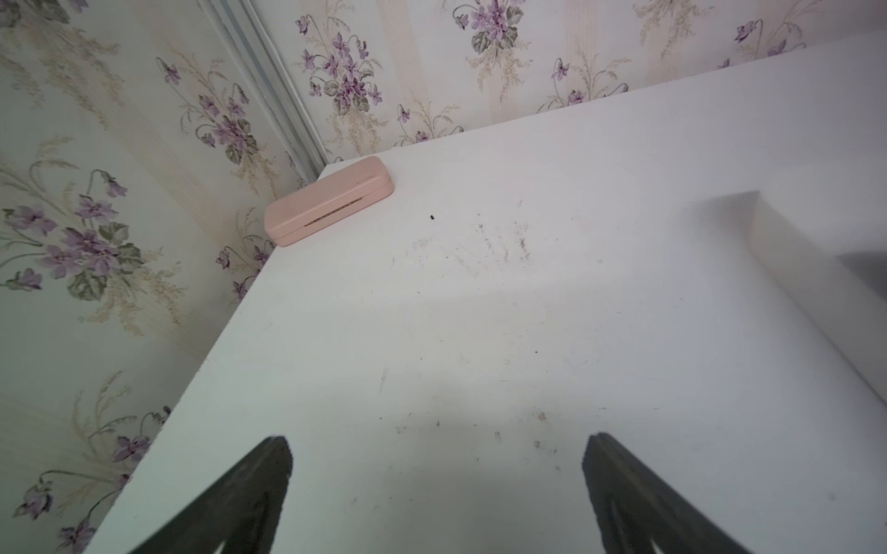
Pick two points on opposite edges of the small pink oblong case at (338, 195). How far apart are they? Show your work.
Physical span ~ 15.9 cm
Edges: (265, 231), (388, 172)
Span in pixels = sqrt((388 - 265)**2 + (231 - 172)**2) = 136 px
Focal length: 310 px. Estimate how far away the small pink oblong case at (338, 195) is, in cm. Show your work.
Depth = focal length * physical span / span in pixels = 310 * 15.9 / 136 = 36.2 cm
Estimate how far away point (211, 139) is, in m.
0.368
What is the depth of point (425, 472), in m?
0.176
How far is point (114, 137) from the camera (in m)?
0.278
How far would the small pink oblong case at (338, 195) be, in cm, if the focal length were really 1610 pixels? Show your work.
Depth = focal length * physical span / span in pixels = 1610 * 15.9 / 136 = 188.2 cm
